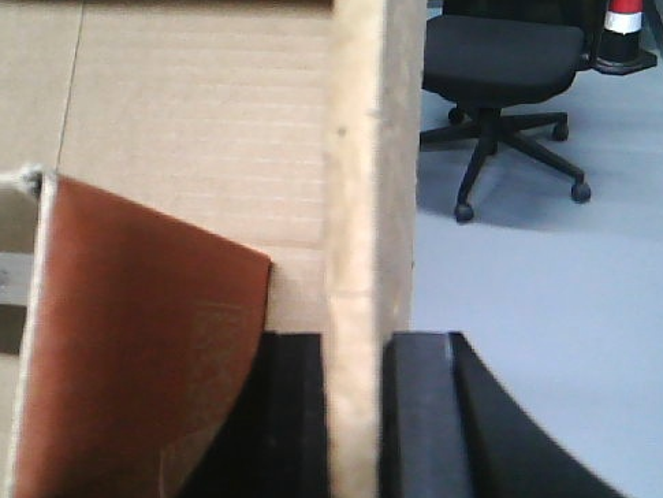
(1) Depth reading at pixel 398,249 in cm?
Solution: 11.6 cm
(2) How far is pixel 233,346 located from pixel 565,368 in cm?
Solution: 128.8 cm
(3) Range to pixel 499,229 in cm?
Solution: 164.1 cm
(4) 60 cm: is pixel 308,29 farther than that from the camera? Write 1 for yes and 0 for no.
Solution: 0
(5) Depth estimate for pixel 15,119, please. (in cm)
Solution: 31.5 cm
